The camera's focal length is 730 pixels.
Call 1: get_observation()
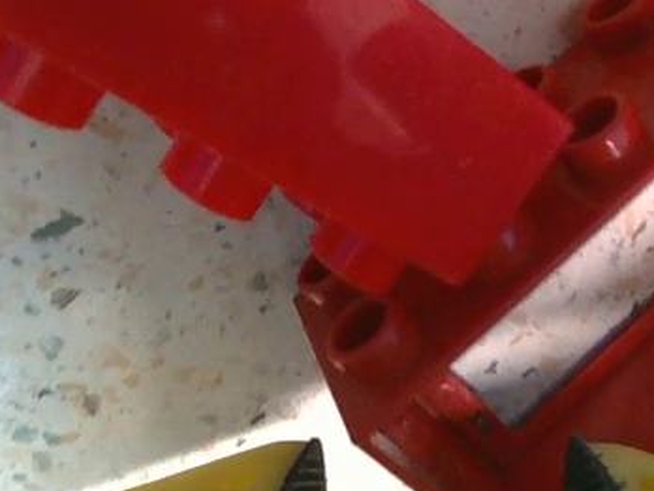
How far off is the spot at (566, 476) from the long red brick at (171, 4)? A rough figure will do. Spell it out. Seventy-one millimetres
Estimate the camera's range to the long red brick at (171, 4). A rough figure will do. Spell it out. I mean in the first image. Fifty-three millimetres
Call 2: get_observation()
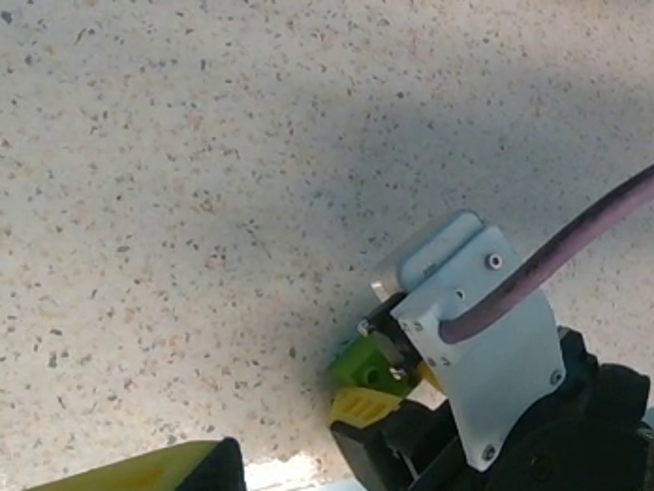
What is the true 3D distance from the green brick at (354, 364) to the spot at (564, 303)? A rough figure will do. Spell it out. One hundred sixty-seven millimetres
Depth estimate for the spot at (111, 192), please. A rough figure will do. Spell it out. Two hundred ninety-six millimetres
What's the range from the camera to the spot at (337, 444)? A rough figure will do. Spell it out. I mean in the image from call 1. One hundred thirteen millimetres
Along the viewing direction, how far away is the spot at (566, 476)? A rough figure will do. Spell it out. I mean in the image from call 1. Eighty-nine millimetres
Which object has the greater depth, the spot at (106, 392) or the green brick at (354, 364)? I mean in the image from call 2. The green brick at (354, 364)
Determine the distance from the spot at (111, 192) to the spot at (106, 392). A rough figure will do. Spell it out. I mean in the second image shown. Seventy-seven millimetres
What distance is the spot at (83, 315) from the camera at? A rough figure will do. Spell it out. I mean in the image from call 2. Two hundred ninety-two millimetres
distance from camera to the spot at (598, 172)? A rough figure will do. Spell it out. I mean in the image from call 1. Seventy-two millimetres
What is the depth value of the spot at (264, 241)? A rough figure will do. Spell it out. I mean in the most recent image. Three hundred thirty-one millimetres
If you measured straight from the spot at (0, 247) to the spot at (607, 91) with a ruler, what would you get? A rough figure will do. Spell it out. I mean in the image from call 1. Seventy millimetres
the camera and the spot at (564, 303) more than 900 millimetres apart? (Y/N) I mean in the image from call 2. N
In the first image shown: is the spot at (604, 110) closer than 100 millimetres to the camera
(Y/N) Y
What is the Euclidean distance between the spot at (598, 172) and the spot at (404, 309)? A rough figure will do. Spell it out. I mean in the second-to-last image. Twenty-five millimetres
